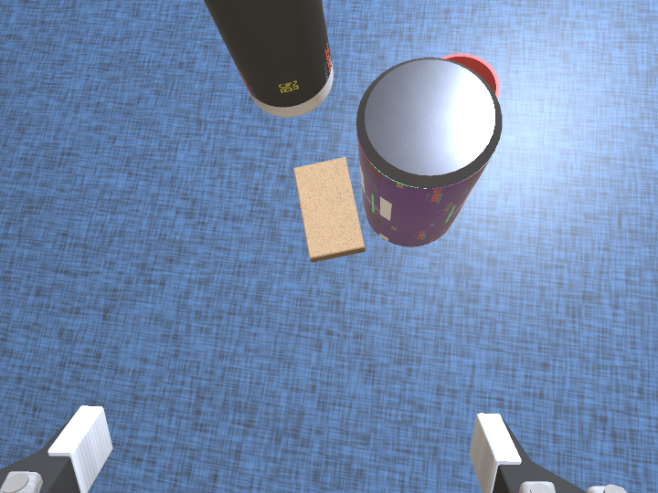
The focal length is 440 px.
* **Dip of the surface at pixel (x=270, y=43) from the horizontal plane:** 90 degrees
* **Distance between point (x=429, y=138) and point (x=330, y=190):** 12 centimeters
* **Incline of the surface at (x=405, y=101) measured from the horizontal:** 0 degrees
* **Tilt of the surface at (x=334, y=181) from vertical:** 90 degrees
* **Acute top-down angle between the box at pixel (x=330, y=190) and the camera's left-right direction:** 79 degrees
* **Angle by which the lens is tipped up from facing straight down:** 15 degrees
